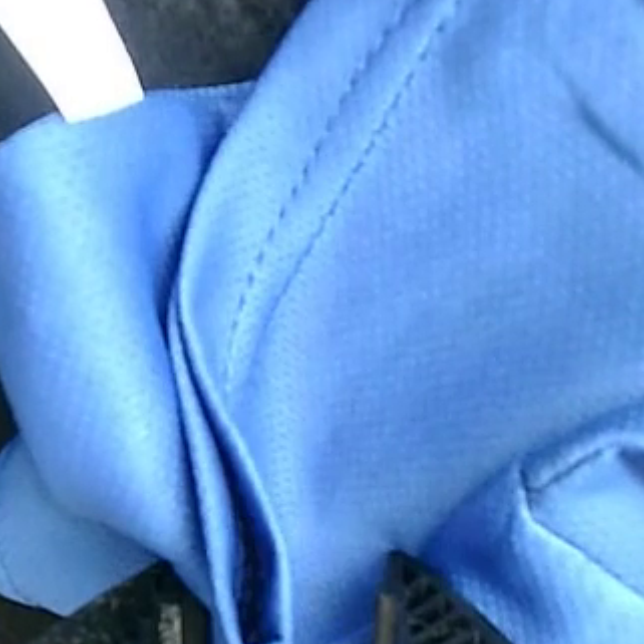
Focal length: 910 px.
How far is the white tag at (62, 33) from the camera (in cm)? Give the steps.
Actual span ≈ 1.5 cm
Edge pixels: (20, 53), (109, 12)
Apparent span = √((109 − 20)² + (53 − 12)²) = 98 px
Distance = focal length × actual span ÷ apparent span = 910 × 1.5 ÷ 98 = 13.9 cm
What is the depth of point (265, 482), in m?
0.133
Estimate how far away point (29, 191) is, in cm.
11.5
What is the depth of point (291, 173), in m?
0.124
